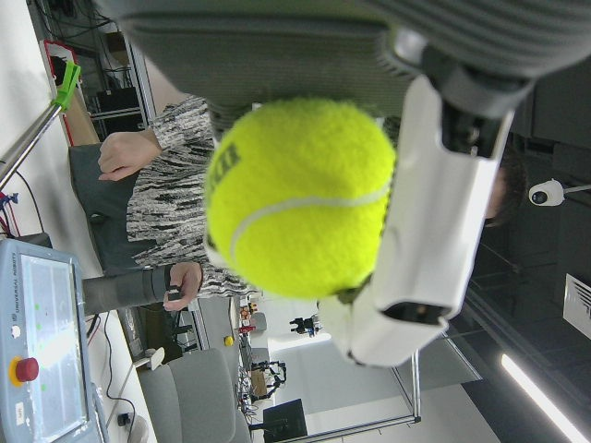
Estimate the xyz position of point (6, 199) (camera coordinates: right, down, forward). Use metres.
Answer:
(-0.546, -0.037, 0.801)

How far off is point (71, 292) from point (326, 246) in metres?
0.794

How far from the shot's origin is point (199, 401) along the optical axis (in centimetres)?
225.9

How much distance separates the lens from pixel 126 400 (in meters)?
1.197

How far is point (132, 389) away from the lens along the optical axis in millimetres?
1311

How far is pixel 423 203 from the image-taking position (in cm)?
7.8

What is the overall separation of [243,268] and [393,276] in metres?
0.049

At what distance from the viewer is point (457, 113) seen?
7.1 cm

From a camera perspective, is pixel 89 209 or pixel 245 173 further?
pixel 89 209

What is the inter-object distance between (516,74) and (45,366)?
29.44 inches

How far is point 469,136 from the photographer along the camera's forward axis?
0.240 ft

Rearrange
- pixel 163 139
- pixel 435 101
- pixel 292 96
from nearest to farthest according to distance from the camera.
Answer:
pixel 435 101 < pixel 292 96 < pixel 163 139

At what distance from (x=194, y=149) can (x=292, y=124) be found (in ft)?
3.336

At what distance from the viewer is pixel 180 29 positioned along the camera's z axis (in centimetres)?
7.7

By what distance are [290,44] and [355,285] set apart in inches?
2.36

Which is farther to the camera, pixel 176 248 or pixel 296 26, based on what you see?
pixel 176 248

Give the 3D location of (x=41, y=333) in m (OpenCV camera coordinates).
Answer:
(-0.387, 0.173, 0.644)

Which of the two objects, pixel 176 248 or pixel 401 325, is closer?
pixel 401 325

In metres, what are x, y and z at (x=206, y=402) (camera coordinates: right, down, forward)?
(-0.479, 0.969, 2.256)

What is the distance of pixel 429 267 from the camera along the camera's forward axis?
81 millimetres

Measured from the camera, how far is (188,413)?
7.280 feet

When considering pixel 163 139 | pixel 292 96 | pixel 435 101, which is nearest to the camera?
pixel 435 101
